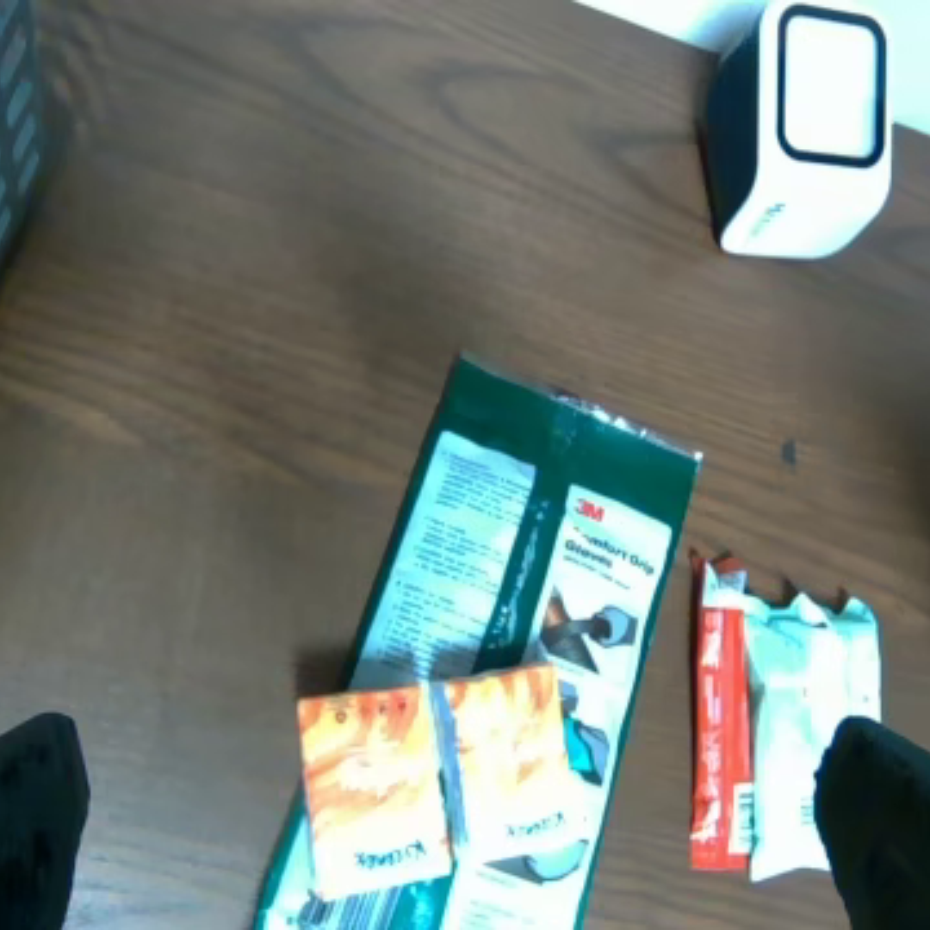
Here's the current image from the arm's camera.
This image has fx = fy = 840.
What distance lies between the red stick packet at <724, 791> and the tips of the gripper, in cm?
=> about 35.2 centimeters
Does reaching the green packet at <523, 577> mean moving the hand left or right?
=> right
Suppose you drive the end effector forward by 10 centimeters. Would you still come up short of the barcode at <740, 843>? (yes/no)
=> yes
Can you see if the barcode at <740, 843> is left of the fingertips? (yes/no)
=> no
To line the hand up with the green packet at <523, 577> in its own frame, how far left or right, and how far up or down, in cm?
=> 3.7 centimeters to the right; 15.2 centimeters down
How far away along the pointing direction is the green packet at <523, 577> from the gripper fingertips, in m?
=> about 0.267 meters
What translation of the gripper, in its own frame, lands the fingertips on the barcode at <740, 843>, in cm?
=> 13.9 centimeters to the right; 26.2 centimeters down; 20.6 centimeters forward
